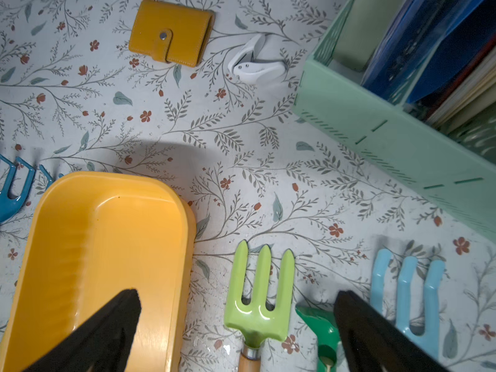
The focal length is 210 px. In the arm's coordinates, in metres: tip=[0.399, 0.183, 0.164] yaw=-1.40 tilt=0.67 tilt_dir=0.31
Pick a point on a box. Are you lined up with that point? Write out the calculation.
Box: pixel (105, 244)
Where the gripper would land if lowered vertically: (255, 255)
Offset right in the picture ≈ -0.191 m
Offset up in the picture ≈ 0.010 m
Picture right, in the arm's axes = (cos(yaw), sin(yaw)) = (cos(-1.40), sin(-1.40)) = (0.170, -0.985)
Picture up, in the arm's axes = (-sin(yaw), cos(yaw)) = (0.985, 0.170)
Move = offset right × picture right + offset up × picture up = -0.191 × (0.170, -0.985) + 0.010 × (0.985, 0.170) = (-0.023, 0.190) m
Goal = tip + move = (0.399, 0.183) + (-0.023, 0.190) = (0.376, 0.373) m
Length of the move = √((-0.023)² + 0.190²) = 0.191 m
Lined up (within 0.02 m)? 0.191 ≥ 0.02, so no
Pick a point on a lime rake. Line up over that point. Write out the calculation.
Lime rake: pixel (260, 308)
Where the gripper would land if lowered vertically: (255, 255)
Offset right in the picture ≈ 0.005 m
Offset up in the picture ≈ -0.053 m
Picture right, in the arm's axes = (cos(yaw), sin(yaw)) = (cos(-1.40), sin(-1.40)) = (0.170, -0.985)
Picture up, in the arm's axes = (-sin(yaw), cos(yaw)) = (0.985, 0.170)
Move = offset right × picture right + offset up × picture up = 0.005 × (0.170, -0.985) + (-0.053) × (0.985, 0.170) = (-0.051, -0.014) m
Goal = tip + move = (0.399, 0.183) + (-0.051, -0.014) = (0.348, 0.169) m
Length of the move = √((-0.051)² + (-0.014)²) = 0.053 m
Lined up already (within 0.02 m)? 0.053 ≥ 0.02, so no
